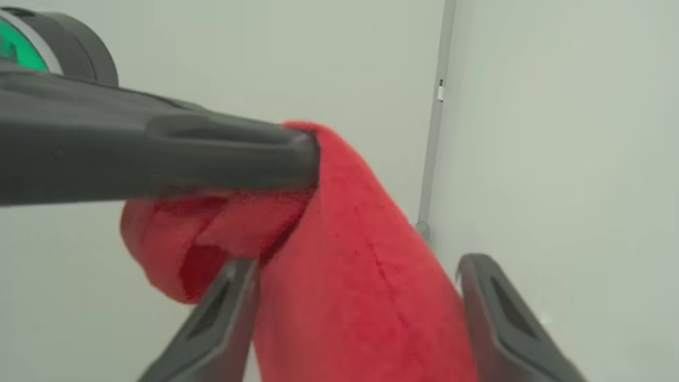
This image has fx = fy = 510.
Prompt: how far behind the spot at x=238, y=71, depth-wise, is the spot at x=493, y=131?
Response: I'd say 0.200m.

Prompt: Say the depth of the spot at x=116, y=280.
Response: That's 0.669m.

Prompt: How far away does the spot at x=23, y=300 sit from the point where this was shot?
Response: Close to 0.611m.

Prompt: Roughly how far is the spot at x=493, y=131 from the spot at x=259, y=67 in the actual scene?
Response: It's about 0.416m.

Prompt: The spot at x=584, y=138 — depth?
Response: Looks like 0.726m.

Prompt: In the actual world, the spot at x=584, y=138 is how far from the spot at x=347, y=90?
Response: They're about 0.346m apart.

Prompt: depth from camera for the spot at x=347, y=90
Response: Approximately 0.775m.

